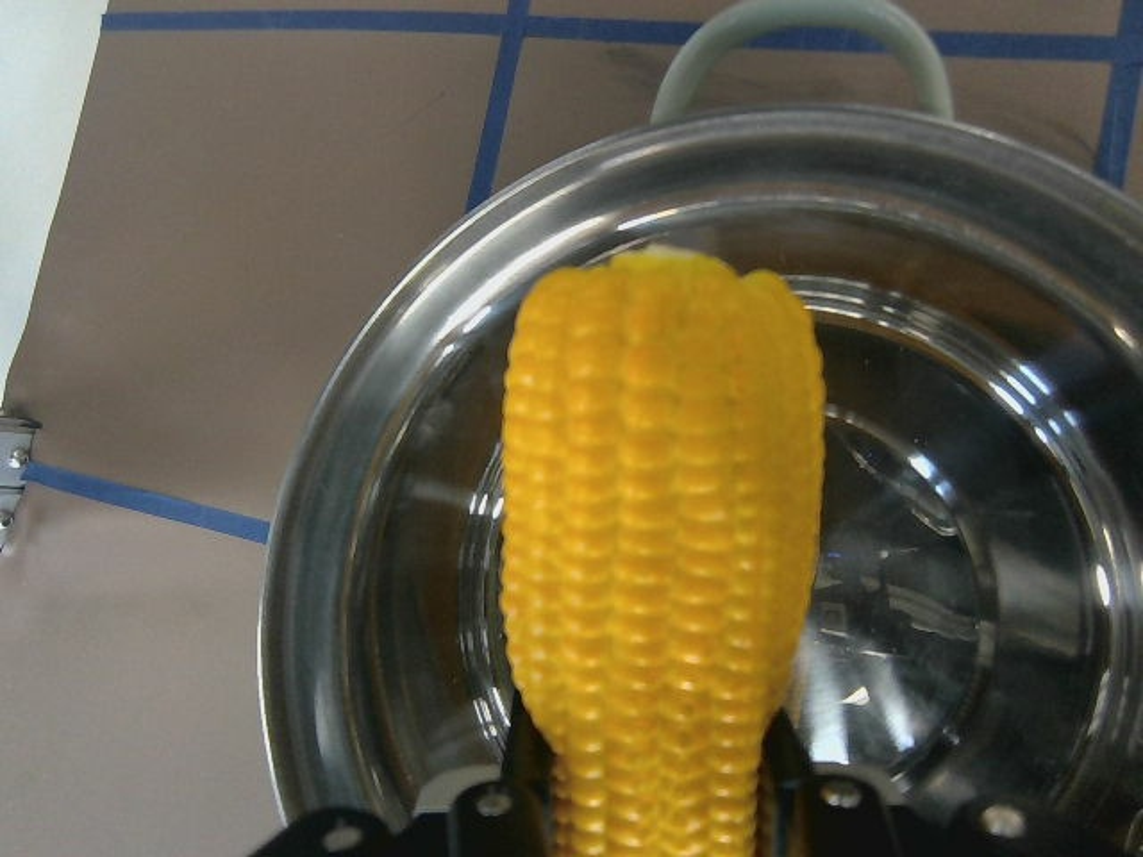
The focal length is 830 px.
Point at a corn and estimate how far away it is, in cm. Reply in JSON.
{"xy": [665, 397], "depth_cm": 11.6}
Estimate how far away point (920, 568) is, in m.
0.27
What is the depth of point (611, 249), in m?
0.21
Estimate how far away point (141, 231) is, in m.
0.41
